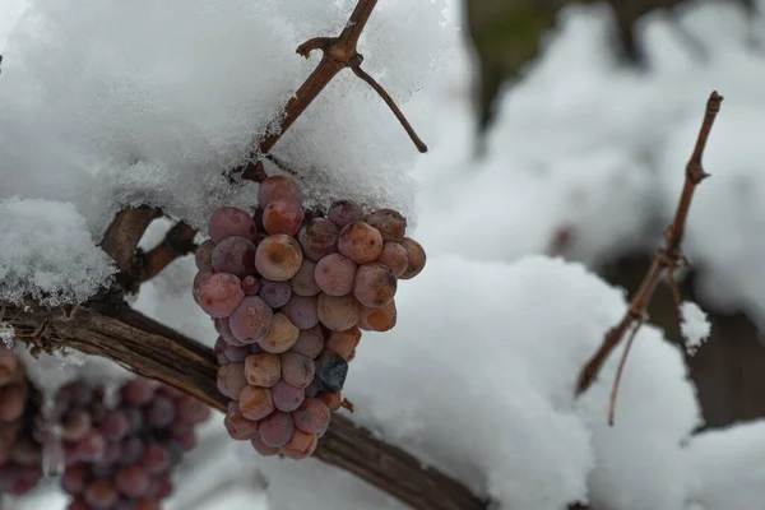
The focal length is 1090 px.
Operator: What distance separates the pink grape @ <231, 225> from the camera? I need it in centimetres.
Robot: About 30.2 cm.
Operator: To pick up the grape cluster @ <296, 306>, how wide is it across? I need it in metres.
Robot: About 0.071 m.
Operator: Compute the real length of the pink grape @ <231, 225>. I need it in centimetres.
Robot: About 1.4 cm.
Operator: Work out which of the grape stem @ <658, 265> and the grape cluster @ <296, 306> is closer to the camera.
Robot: The grape cluster.
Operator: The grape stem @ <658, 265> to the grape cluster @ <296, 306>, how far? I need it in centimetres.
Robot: About 14.1 cm.
